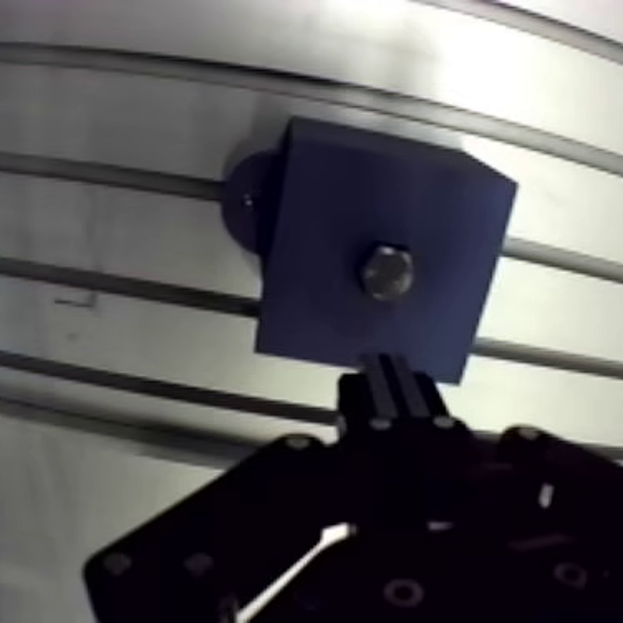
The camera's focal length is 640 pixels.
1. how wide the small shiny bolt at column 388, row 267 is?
roughly 1.7 cm
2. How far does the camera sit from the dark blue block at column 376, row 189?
roughly 19.3 cm
